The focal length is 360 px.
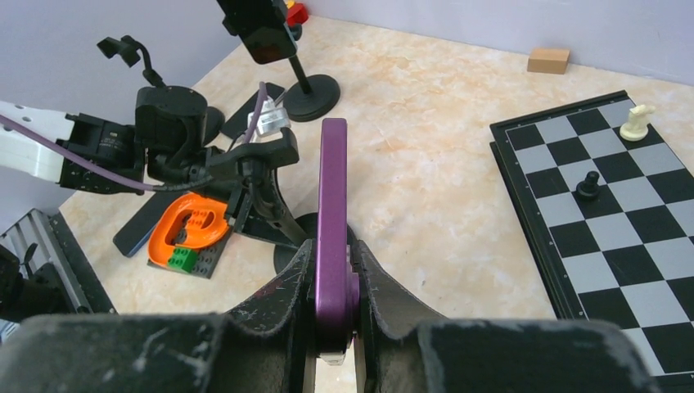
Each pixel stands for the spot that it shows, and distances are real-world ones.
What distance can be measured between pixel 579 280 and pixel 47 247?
34.10 inches

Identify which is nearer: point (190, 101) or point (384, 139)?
point (190, 101)

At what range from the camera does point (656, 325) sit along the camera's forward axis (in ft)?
0.961

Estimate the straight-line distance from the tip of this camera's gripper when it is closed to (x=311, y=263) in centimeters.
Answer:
3.8

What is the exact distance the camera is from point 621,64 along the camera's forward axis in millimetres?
478

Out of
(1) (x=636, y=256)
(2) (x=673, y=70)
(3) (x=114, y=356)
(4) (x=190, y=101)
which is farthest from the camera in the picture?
(2) (x=673, y=70)

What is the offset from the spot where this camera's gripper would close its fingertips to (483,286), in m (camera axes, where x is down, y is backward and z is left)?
(0.077, -0.240, -0.154)

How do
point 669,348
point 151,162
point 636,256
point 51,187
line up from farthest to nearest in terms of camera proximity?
1. point 51,187
2. point 151,162
3. point 636,256
4. point 669,348

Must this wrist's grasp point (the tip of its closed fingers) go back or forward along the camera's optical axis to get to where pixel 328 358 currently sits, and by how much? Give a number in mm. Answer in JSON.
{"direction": "back", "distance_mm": 50}

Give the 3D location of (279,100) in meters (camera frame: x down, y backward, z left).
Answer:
(-0.192, -0.690, 0.132)

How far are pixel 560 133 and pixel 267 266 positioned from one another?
41.2 centimetres

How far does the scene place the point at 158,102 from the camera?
0.360m

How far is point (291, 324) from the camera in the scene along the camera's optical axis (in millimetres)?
68

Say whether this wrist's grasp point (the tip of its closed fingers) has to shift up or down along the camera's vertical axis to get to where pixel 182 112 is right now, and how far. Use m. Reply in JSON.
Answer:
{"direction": "up", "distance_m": 0.110}

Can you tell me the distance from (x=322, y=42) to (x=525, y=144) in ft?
1.691

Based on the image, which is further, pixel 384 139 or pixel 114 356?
pixel 384 139

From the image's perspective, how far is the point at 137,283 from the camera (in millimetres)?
554

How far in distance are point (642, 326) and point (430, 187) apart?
26.1cm

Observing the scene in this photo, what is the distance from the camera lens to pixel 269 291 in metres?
0.090

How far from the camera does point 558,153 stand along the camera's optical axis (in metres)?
0.406

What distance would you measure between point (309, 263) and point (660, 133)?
50.6cm

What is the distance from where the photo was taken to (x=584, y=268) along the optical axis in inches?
13.09

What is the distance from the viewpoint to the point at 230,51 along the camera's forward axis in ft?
3.075

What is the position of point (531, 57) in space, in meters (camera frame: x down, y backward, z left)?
(-0.210, -0.521, -0.274)

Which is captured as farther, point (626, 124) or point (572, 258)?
point (626, 124)

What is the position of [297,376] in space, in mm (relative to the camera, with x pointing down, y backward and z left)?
(34, -68, 10)

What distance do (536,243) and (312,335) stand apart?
0.341 meters
